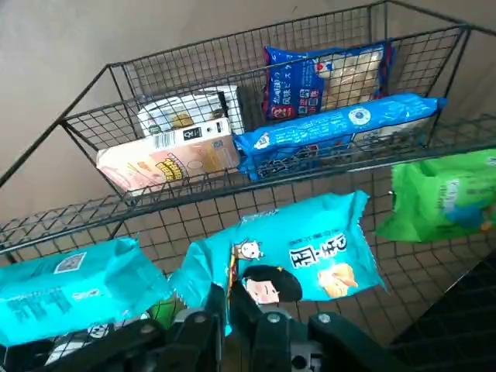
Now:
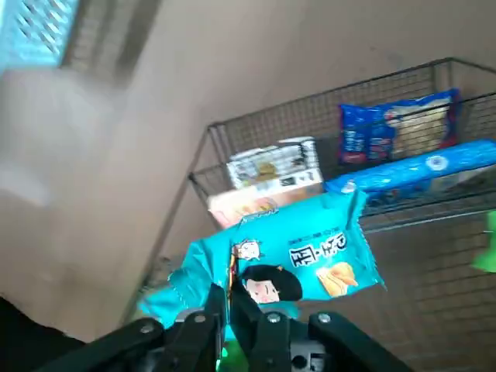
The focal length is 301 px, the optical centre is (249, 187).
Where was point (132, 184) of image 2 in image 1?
[23, 135]
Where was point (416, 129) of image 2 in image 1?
[347, 80]
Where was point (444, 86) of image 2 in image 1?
[379, 35]
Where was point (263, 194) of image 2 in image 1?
[163, 147]
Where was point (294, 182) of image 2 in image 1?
[199, 134]
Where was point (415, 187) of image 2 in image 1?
[335, 143]
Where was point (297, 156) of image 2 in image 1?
[216, 106]
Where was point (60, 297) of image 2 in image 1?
out of view
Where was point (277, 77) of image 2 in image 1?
[196, 9]
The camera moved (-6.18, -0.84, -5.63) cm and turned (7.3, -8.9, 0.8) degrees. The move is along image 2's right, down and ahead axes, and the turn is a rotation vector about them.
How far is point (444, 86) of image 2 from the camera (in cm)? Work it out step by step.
Match in image 1: (379, 35)
Lens distortion: small
Corrected for the turn = (379, 35) rotated by (-7.3, 8.9, -0.8) degrees = (427, 68)
Shift in y = 68 - 86 = -18 px
Pixels from centre = 68 - 187 = -119 px
Depth = (focal length * move down - pixels from centre * move ahead) / shift = (301 * (-0.84) - (-119) * (-5.63)) / (-18) = (-252.84 - 669.97) / (-18) = -922.81 / (-18) = 51.3 cm
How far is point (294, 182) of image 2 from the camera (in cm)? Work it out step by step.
Match in image 1: (199, 134)
Lens distortion: small
Corrected for the turn = (199, 134) rotated by (-7.3, 8.9, -0.8) degrees = (246, 174)
Shift in x = 246 - 294 = -48 px
Pixels from centre = 246 - 249 = -3 px
Depth = (focal length * move right - pixels from centre * move ahead) / shift = (301 * (-6.18) - (-3) * (-5.63)) / (-48) = (-1860.18 - 16.89) / (-48) = -1877.07 / (-48) = 39.1 cm
